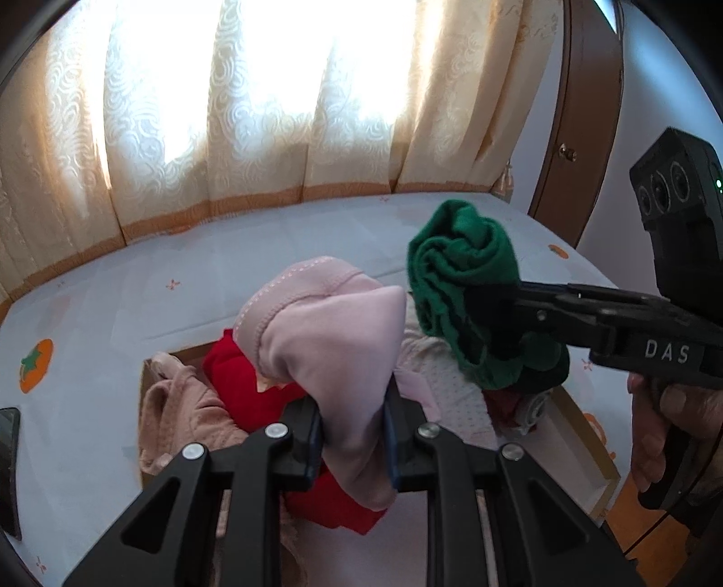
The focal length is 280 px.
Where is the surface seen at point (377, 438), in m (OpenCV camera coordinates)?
(0.009, 0.046, 0.091)

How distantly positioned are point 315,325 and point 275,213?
33.7cm

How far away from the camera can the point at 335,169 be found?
381mm

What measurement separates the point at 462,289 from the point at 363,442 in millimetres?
76

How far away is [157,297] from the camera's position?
9.24 inches

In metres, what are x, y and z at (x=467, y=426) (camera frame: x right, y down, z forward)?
(0.054, 0.056, 0.114)

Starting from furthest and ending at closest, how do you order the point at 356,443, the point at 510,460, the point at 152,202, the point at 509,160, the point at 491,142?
1. the point at 509,160
2. the point at 491,142
3. the point at 152,202
4. the point at 356,443
5. the point at 510,460

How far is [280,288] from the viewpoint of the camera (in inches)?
3.93

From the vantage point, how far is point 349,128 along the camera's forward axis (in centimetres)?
33.7

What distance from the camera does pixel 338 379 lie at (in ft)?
0.276

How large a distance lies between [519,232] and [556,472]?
0.413 metres

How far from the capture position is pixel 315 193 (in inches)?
15.74

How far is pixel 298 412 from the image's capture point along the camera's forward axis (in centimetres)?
8.4

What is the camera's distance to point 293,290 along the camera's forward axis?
0.323 feet

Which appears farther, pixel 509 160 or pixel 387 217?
pixel 509 160

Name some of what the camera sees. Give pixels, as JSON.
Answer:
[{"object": "shallow wooden drawer", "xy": [583, 438]}, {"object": "red garment", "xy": [244, 384]}, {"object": "wooden door", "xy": [588, 113]}]

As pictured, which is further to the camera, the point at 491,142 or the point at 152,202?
the point at 491,142

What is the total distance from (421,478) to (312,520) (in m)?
0.082
